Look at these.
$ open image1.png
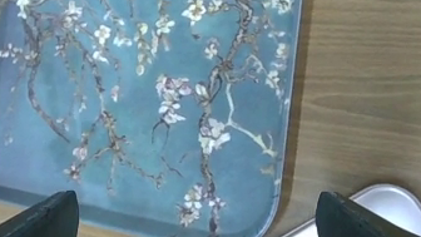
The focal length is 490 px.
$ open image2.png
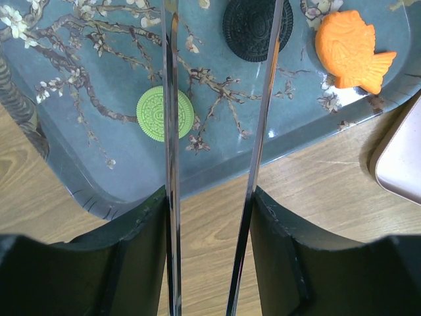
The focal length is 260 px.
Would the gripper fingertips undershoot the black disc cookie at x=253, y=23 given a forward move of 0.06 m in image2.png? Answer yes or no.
Yes

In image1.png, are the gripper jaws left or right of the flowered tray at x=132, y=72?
Right

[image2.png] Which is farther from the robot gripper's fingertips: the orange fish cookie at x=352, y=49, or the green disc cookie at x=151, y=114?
The orange fish cookie

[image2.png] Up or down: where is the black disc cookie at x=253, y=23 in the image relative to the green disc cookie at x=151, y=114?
Up

